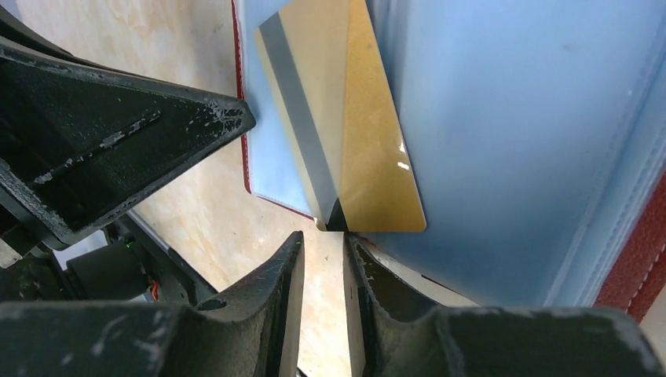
### From where this photo was taken, how far away is point (79,231)?
11.9 centimeters.

### Of point (420,221) and point (370,290), which is a longer way from the camera?
Point (420,221) lies farther out.

### Please determine whether point (111,169) is closer to the camera than point (134,312). (Y/N)
N

